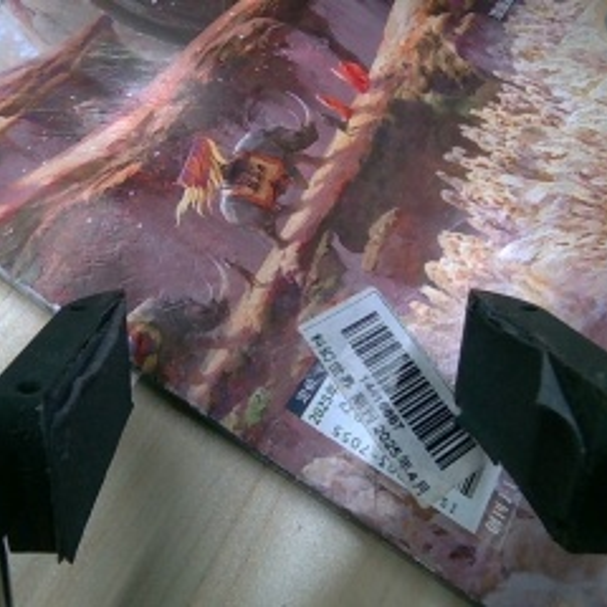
Input: Find the depth of the barcode label located at <393, 388>.
Output: ~0.115 m.
